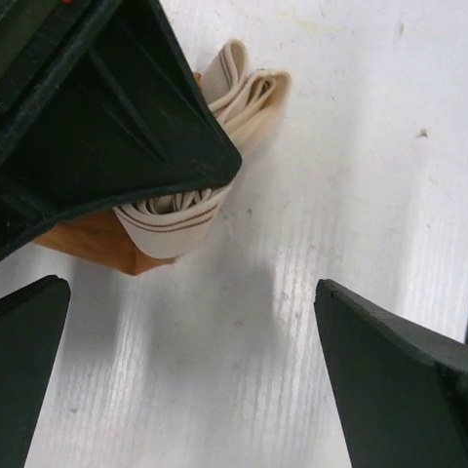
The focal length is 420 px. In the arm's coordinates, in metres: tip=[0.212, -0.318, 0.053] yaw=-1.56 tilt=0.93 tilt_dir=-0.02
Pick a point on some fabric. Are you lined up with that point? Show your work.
Fabric: pixel (164, 226)
Where the gripper would land if lowered vertically: (189, 280)
Offset right in the image ~ -0.009 m
Offset up in the image ~ 0.021 m
Image right, in the arm's axes = (cos(yaw), sin(yaw)) = (cos(-1.56), sin(-1.56)) = (0.011, -1.000)
Image up, in the arm's axes = (-sin(yaw), cos(yaw)) = (1.000, 0.011)
Move = offset right * image right + offset up * image up = -0.009 * (0.011, -1.000) + 0.021 * (1.000, 0.011) = (0.021, 0.009) m
New position = tip + move = (0.212, -0.318) + (0.021, 0.009) = (0.233, -0.309) m
Length of the move = sqrt(0.021**2 + 0.009**2) = 0.023 m
Lined up (within 0.02 m)? 0.023 >= 0.02, so no
